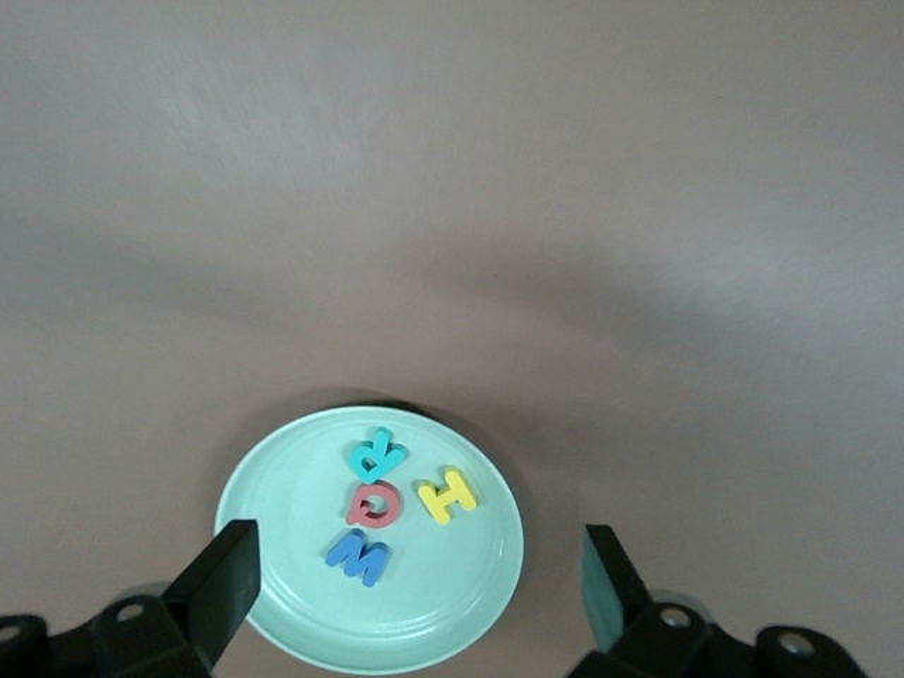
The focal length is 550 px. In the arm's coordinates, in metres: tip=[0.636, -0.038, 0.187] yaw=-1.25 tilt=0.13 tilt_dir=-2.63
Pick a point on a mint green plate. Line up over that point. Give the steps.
Mint green plate: pixel (447, 582)
Spot straight below the gripper: (432, 376)
Gap right in the image ~ 0.005 m
Gap up in the image ~ -0.150 m
Image right, in the arm's axes = (cos(yaw), sin(yaw)) = (cos(-1.25), sin(-1.25)) = (0.315, -0.949)
Image up, in the arm's axes = (-sin(yaw), cos(yaw)) = (0.949, 0.315)
Move = gap right * image right + gap up * image up = 0.005 * (0.315, -0.949) + (-0.150) * (0.949, 0.315) = (-0.141, -0.052) m
Target = tip + move = (0.636, -0.038) + (-0.141, -0.052) = (0.495, -0.090) m
Length of the move = sqrt((-0.141)**2 + (-0.052)**2) = 0.150 m
Lined up to begin with (within 0.02 m)? 0.150 >= 0.02, so no
